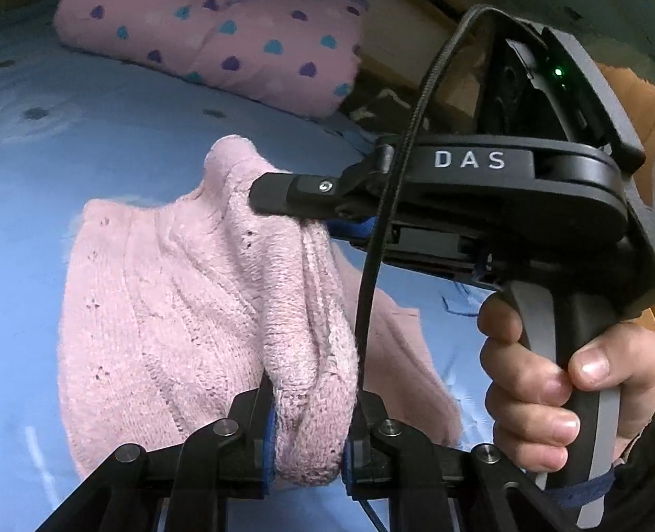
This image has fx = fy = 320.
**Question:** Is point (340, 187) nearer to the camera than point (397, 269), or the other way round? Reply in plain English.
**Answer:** That would be point (340, 187).

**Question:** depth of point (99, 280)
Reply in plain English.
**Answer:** Maybe 151 millimeters.

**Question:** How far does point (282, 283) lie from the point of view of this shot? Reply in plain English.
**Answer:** Its depth is about 117 millimeters.

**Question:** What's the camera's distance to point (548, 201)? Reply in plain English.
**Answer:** 73 millimeters, roughly.

